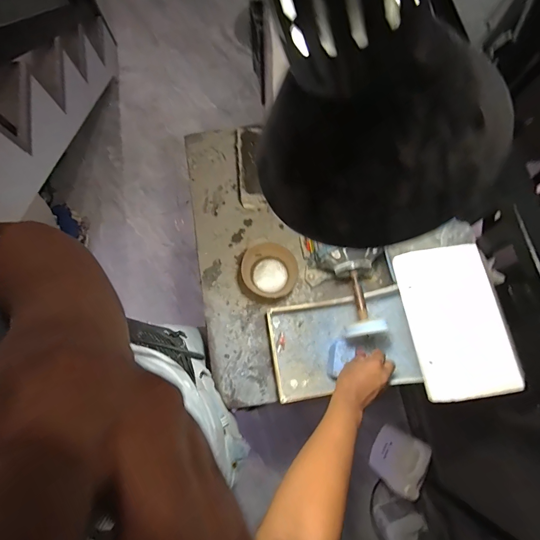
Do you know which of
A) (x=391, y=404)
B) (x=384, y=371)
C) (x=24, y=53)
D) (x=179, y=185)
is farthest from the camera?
(x=179, y=185)

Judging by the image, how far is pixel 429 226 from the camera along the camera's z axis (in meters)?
0.20

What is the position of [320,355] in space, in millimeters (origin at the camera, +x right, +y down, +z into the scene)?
(112, 189, 722)

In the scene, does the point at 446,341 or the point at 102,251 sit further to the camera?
the point at 102,251

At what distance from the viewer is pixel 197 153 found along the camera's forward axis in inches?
33.50

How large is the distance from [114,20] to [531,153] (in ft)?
7.16

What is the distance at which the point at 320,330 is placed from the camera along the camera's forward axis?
727mm

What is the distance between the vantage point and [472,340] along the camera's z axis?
401mm

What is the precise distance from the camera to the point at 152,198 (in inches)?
62.32

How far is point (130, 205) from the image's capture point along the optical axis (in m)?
1.57

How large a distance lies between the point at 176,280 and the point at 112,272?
0.31 metres

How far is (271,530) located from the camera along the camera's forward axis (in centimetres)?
39.3

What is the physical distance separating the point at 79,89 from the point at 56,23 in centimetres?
23.3

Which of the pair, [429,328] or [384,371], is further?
[384,371]

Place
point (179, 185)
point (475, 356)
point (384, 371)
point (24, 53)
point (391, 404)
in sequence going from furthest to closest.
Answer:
point (179, 185) → point (391, 404) → point (24, 53) → point (384, 371) → point (475, 356)

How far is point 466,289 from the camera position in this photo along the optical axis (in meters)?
0.42

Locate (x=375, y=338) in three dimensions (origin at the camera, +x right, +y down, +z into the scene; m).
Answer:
(0.233, 0.151, 0.722)

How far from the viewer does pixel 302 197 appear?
0.673 ft

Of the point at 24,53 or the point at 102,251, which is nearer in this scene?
the point at 24,53

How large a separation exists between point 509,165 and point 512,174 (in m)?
0.05

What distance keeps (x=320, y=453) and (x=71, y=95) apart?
136.3 cm

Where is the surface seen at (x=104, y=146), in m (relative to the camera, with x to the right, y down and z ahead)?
(-0.802, -0.596, 1.574)

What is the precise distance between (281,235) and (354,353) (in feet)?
1.06
